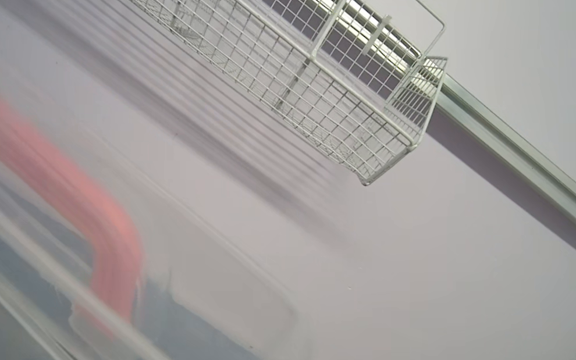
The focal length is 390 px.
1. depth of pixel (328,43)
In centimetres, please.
Approx. 45.7 cm.
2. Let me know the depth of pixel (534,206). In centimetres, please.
Approx. 49.4 cm.
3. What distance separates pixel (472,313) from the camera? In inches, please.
Approx. 19.9 in.
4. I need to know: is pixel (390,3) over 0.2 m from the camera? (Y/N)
Y.
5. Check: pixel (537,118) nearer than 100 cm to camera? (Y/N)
Y.
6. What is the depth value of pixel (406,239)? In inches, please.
Approx. 19.6 in.
